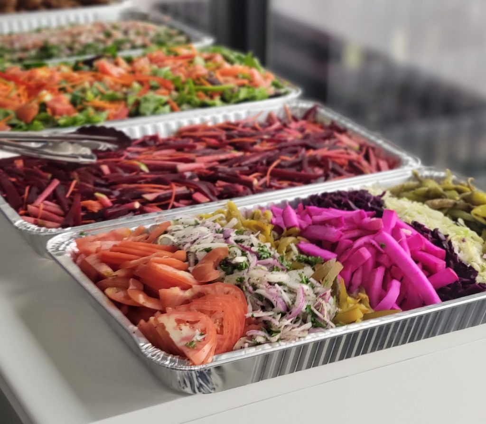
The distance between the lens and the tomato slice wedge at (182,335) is 1.03 meters.
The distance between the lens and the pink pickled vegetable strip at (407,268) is 1.16 meters.
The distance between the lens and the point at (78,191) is 1.41 meters.
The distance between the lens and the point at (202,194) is 1.42 meters.
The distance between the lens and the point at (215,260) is 1.12 meters.
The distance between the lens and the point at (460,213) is 1.33 meters.
